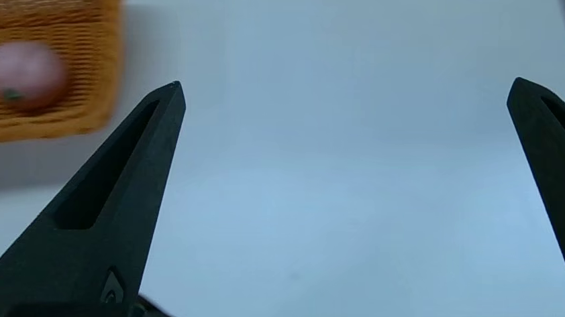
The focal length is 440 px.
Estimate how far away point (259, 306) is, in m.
0.37
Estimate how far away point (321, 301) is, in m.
0.38
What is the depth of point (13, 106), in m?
0.38
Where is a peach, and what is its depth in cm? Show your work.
Position in the image: (22, 76)
Edges: (4, 101), (48, 46)
Apparent span = sqrt((48 - 4)**2 + (101 - 46)**2) = 70 px
Physical span ~ 6.2 cm
Distance from the camera = focal length * physical span / apparent span = 440 * 6.2 / 70 = 39.0 cm
